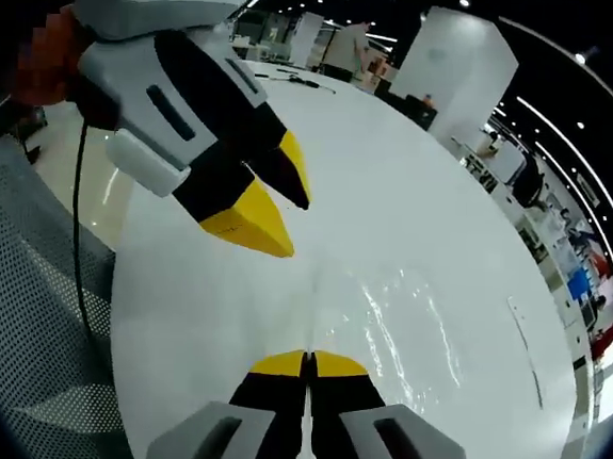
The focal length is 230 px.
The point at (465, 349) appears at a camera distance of 198 mm.
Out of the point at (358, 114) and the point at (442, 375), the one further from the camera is the point at (358, 114).
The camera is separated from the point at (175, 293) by 152 mm.
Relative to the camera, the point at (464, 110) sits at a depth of 1682 mm.
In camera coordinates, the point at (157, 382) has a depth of 102 mm.
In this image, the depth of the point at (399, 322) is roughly 201 mm.
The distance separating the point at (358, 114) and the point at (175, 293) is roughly 784 mm.
